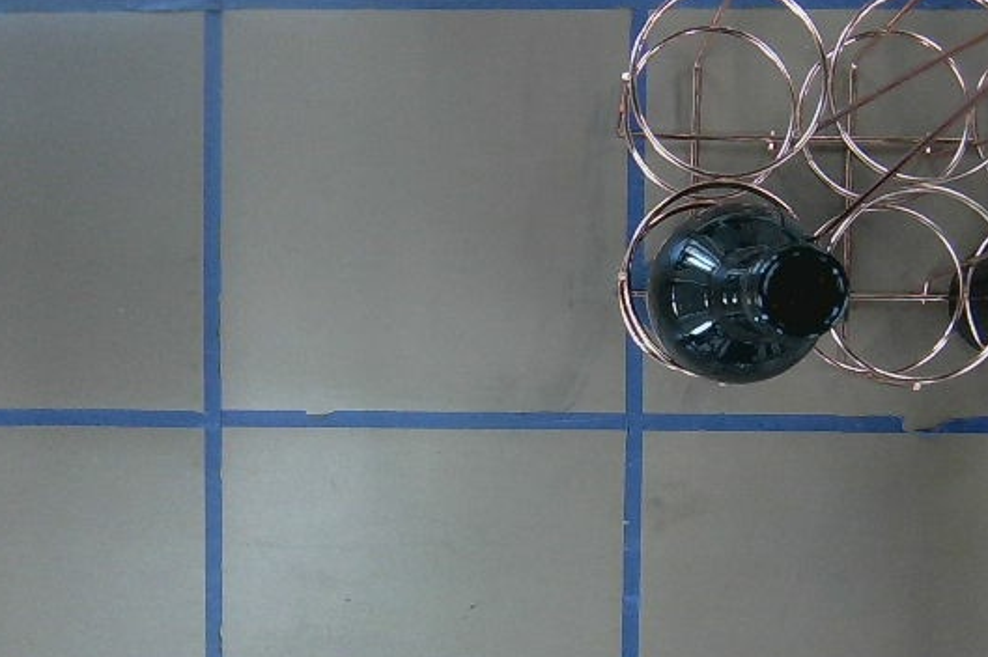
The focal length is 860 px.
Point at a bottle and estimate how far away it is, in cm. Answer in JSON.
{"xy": [744, 295], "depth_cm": 25.5}
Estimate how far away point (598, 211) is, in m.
0.493
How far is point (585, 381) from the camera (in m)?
0.498
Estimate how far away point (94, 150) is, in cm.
49.6
